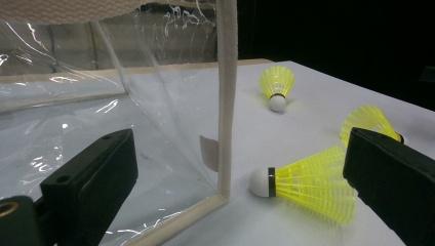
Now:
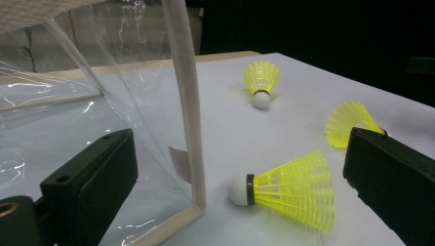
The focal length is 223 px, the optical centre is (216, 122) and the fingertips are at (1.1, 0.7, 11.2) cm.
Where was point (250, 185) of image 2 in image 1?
[272, 176]
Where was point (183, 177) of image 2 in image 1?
[210, 166]
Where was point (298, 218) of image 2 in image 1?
[317, 210]
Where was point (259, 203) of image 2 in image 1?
[280, 195]
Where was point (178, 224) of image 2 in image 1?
[202, 211]
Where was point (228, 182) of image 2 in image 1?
[249, 174]
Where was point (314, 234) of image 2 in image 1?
[332, 226]
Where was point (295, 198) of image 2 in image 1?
[316, 189]
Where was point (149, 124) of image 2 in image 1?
[180, 118]
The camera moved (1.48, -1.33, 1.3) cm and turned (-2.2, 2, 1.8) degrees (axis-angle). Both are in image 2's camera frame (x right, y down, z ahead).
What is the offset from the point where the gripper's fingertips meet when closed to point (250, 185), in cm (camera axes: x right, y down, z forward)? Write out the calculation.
Same point in image 1: (272, 176)
Lens distortion: small
Without the rotation = (272, 176) rotated by (2.2, -2, -1.8) degrees = (265, 165)
Shift in y = 165 − 185 = -20 px
Pixels from centre = 165 − 122 = 43 px
Depth = (focal length × move down − pixels from centre × move ahead) / shift = (223 × (-1.33) − 43 × 1.3) / (-20) = (-296.59 − 55.9) / (-20) = -352.49 / (-20) = 17.6 cm
Right of the camera = (x − centre x) × depth / focal length = (250 − 216) × 17.6 / 223 = 2.7 cm
Down from the camera = (y − centre y) × depth / focal length = (185 − 122) × 17.6 / 223 = 5.0 cm
From the fingertips = (right, down, depth) − fingertips = (2.7, 5.0, 17.6) − (1.1, 0.7, 11.2) = (1.6, 4.3, 6.4) cm
Between the fingers? no
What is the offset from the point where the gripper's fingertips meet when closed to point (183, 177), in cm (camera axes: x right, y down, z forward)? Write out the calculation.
Same point in image 1: (210, 166)
Lens distortion: small
Without the rotation = (210, 166) rotated by (2.2, -2, -1.8) degrees = (204, 158)
Shift in x = 204 − 183 = 21 px
Pixels from centre = 204 − 216 = -12 px
Depth = (focal length × move right − pixels from centre × move ahead) / shift = (223 × 1.48 − (-12) × 1.3) / 21 = (330.04 − (-15.6)) / 21 = 345.64 / 21 = 16.5 cm
Right of the camera = (x − centre x) × depth / focal length = (183 − 216) × 16.5 / 223 = -2.4 cm
Down from the camera = (y − centre y) × depth / focal length = (177 − 122) × 16.5 / 223 = 4.1 cm
From the fingertips = (right, down, depth) − fingertips = (-2.4, 4.1, 16.5) − (1.1, 0.7, 11.2) = (-3.5, 3.4, 5.3) cm
Between the fingers? no
